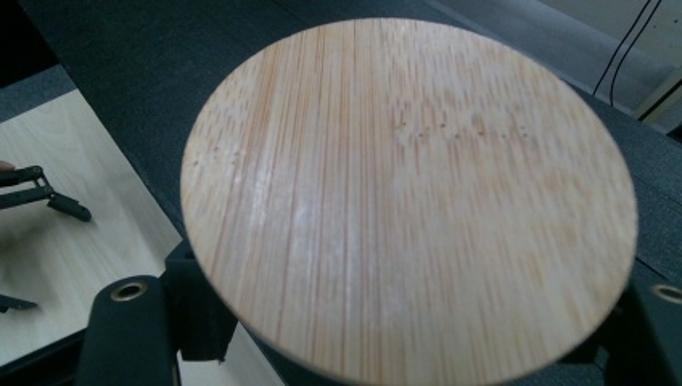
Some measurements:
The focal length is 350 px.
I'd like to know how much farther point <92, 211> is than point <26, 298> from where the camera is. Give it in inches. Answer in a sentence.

My estimate is 2.1 inches.

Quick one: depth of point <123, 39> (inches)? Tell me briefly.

Looks like 8.2 inches.

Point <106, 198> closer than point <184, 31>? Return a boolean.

false

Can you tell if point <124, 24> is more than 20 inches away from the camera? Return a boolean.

false

